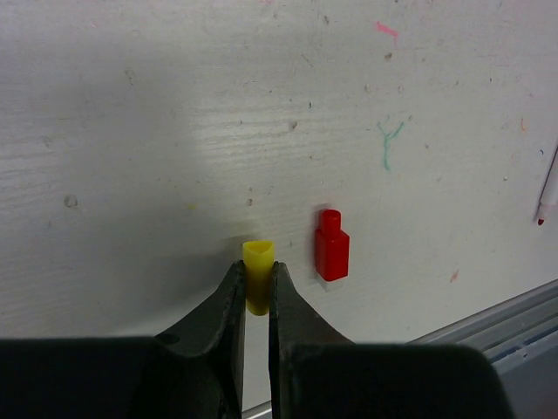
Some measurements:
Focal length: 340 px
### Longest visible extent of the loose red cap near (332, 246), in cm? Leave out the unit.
3.6

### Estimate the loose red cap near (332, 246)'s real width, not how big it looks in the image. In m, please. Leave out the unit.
0.016

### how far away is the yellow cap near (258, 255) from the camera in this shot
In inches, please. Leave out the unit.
5.3

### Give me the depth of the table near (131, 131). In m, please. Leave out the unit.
0.116

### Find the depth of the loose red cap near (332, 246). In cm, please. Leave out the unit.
15.8

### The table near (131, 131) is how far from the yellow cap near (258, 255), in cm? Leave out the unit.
6.4

